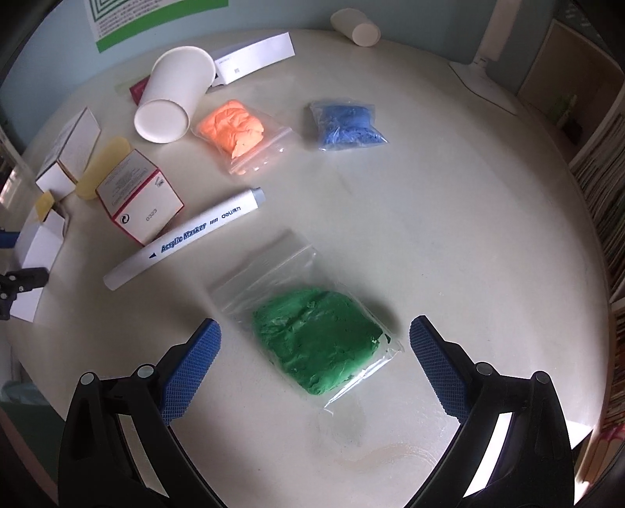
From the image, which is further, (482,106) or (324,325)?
(482,106)

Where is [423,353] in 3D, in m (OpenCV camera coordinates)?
(0.048, 0.043, 0.092)

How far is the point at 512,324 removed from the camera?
11.6 cm

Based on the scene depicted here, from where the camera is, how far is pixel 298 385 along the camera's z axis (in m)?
0.10

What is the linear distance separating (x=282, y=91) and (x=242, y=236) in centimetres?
16.3

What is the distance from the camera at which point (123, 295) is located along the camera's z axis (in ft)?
0.37

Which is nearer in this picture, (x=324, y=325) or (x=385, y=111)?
(x=324, y=325)

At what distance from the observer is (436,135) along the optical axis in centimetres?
18.0

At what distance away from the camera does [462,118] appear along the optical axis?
7.90 inches

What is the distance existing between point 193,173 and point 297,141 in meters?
0.08

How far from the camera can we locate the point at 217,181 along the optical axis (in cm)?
14.5

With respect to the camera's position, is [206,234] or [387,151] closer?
[206,234]

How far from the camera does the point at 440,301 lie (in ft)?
0.40

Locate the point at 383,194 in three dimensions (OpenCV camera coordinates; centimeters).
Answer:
(4.4, -3.9, 14.7)

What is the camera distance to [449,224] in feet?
0.46

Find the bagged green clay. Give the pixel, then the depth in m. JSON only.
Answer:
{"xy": [318, 336], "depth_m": 0.100}

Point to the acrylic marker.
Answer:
(187,239)

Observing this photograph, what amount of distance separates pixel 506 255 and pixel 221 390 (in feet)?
0.66

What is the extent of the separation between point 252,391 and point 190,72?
230mm
